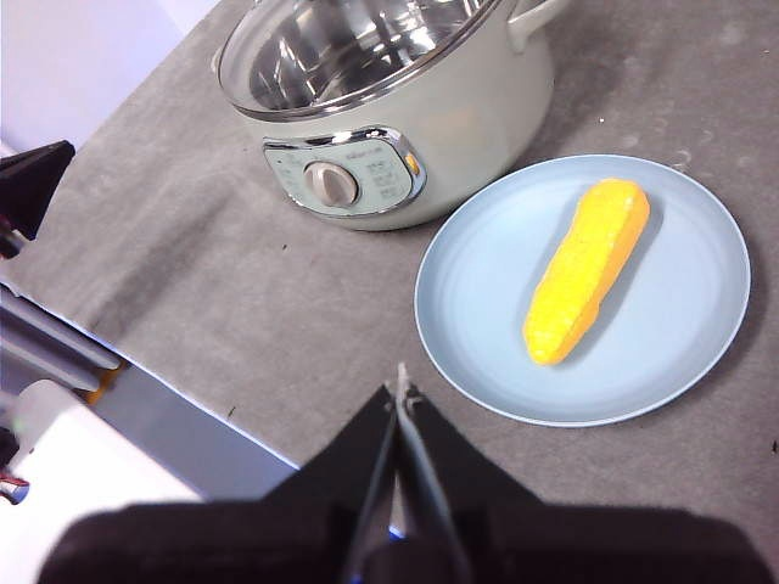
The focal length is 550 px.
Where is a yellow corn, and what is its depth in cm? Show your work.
Location: (612, 212)
Opposite edges: (537, 361), (627, 181)
Apparent span = sqrt((627 - 537)^2 + (361 - 181)^2) = 201 px
True span: about 12.9 cm
Distance from the camera = focal length * true span / apparent span = 550 * 12.9 / 201 = 35.3 cm
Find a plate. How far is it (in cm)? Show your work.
Location: (674, 307)
Opposite edges: (415, 290), (749, 290)
Apparent span = 749 - 415 = 334 px
True span: about 19.6 cm
Distance from the camera = focal length * true span / apparent span = 550 * 19.6 / 334 = 32.3 cm
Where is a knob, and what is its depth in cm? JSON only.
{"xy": [329, 179], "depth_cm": 38.0}
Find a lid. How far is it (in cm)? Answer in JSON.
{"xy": [298, 60], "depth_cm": 48.6}
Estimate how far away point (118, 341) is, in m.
0.512
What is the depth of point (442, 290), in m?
0.391
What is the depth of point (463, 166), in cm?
39.0
